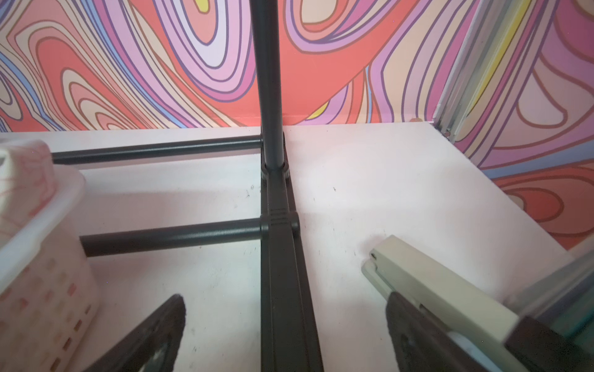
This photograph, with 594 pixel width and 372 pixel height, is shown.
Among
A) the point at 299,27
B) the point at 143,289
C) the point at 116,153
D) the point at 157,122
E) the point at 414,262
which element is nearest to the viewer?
the point at 414,262

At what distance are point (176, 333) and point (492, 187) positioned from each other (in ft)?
1.153

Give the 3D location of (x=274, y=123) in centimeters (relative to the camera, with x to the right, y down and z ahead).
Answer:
(-1.2, -5.7, 20.5)

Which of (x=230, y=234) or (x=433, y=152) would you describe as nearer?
(x=230, y=234)

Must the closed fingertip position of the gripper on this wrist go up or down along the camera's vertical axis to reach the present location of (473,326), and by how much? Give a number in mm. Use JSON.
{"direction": "down", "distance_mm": 22}

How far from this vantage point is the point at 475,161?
35.7 cm

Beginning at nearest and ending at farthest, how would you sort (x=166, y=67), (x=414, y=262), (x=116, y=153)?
(x=414, y=262) → (x=116, y=153) → (x=166, y=67)

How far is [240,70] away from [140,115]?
0.252 meters

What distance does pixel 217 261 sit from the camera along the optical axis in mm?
201

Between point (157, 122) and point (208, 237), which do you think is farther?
point (157, 122)

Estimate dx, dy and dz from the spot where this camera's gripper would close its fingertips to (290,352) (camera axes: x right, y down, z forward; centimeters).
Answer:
(0.1, 3.9, 2.4)

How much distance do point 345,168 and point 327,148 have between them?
0.192ft

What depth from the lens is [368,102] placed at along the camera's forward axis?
1.376 feet

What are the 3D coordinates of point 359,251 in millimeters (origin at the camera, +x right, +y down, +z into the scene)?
(71, 60, 203)

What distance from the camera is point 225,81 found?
1.367 feet

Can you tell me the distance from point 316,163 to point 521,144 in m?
0.276

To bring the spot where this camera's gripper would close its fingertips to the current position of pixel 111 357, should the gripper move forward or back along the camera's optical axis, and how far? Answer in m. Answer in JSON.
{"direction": "back", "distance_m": 0.033}

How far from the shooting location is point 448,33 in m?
0.347

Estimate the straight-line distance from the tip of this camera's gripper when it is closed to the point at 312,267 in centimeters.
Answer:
10.2

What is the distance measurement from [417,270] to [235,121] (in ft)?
1.379

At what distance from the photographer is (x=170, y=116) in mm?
462

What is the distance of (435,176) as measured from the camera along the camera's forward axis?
0.278 metres

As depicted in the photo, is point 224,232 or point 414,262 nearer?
point 414,262

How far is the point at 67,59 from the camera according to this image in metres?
0.405

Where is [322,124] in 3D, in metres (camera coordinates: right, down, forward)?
(0.077, -0.124, 0.451)

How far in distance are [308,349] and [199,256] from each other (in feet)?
0.436

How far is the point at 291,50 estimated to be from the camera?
37.8 centimetres
